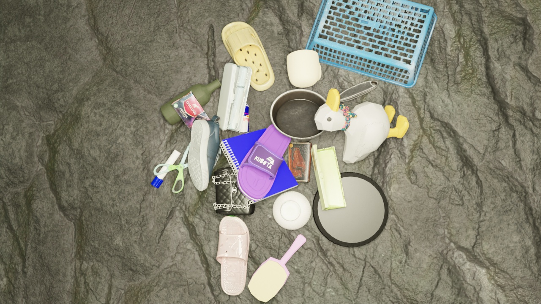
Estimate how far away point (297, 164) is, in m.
1.183
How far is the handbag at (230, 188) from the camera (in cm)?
116.7
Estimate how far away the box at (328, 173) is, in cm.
113.0
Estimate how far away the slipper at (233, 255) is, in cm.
116.7
